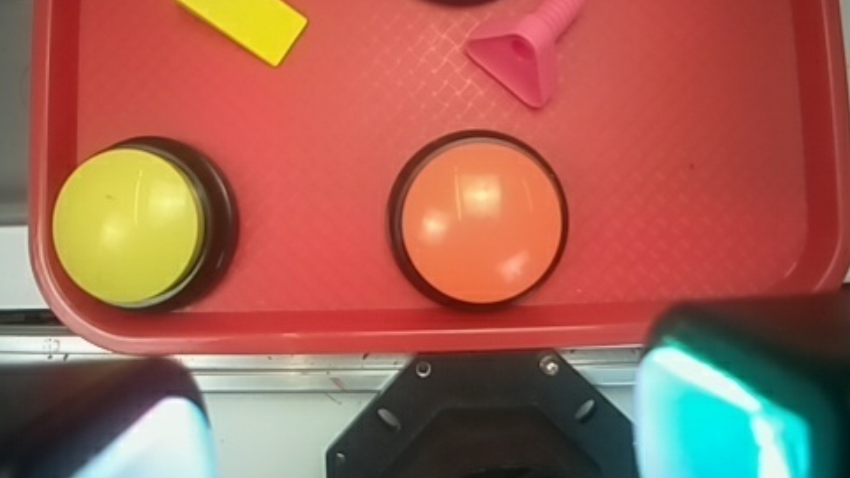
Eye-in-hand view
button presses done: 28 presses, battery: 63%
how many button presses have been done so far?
28 presses
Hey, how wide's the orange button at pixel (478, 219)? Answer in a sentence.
The orange button at pixel (478, 219) measures 0.078 metres across.
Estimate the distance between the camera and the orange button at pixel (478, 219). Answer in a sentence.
Relative to the camera, the orange button at pixel (478, 219) sits at a depth of 0.251 metres.
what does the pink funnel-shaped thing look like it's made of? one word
plastic
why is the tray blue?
the tray isn't blue, it's red.
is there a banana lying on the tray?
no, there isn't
